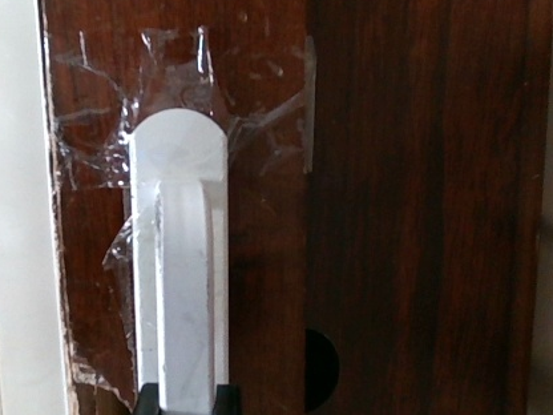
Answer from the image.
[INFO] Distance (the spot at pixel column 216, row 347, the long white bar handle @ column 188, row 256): 3cm
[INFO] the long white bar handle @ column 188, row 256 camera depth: 13cm
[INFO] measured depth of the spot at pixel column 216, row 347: 14cm
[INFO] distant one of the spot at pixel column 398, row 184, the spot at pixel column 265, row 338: the spot at pixel column 398, row 184
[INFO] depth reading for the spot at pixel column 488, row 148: 22cm
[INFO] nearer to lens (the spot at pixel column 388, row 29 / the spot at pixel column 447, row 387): the spot at pixel column 388, row 29
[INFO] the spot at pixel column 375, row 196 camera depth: 21cm
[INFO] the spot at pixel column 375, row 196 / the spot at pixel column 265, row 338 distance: 8cm
